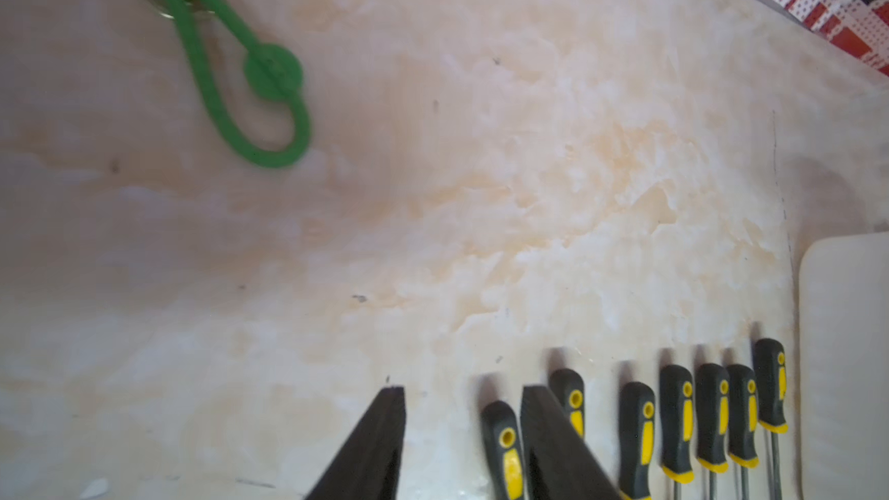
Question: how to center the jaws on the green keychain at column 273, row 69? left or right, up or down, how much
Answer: Left: 0.077 metres / up: 0.072 metres

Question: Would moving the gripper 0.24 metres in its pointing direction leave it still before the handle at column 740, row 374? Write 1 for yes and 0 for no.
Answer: 0

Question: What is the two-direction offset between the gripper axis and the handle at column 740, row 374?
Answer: Right: 0.193 metres / down: 0.115 metres

